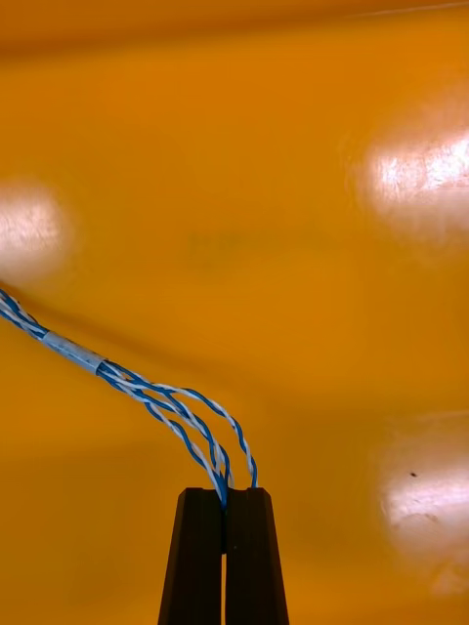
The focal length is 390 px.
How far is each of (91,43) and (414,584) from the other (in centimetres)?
23.0

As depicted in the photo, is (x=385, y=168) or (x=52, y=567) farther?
(x=52, y=567)

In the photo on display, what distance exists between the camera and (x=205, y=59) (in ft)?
0.389

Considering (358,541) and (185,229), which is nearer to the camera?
(185,229)

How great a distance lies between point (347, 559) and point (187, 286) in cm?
12.6

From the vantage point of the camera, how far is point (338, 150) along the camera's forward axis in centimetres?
12.5

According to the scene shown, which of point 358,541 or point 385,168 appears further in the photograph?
point 358,541

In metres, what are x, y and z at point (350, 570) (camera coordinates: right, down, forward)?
(0.050, 0.105, 0.154)

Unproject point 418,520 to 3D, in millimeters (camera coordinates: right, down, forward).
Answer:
(76, 82, 151)

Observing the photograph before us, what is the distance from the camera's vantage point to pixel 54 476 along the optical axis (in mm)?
145

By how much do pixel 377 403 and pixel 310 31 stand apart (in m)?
0.126

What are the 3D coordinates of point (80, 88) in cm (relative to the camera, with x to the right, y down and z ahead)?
(-4.6, -7.0, 11.9)

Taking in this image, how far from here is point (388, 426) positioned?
0.469 ft

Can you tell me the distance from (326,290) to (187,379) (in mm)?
58

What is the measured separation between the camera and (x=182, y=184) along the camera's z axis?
126 mm

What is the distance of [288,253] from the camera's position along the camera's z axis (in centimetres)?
13.0

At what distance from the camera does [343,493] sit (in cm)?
14.8

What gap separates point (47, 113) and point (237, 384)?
0.357 feet

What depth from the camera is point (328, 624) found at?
159mm

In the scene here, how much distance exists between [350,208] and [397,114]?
33 millimetres

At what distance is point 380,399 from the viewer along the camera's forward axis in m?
0.141
